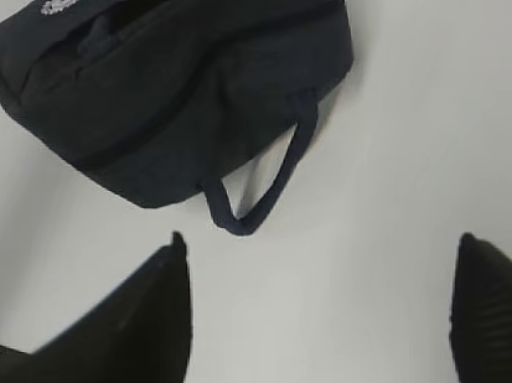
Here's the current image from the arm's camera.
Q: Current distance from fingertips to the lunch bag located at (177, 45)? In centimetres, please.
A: My estimate: 27.5 cm.
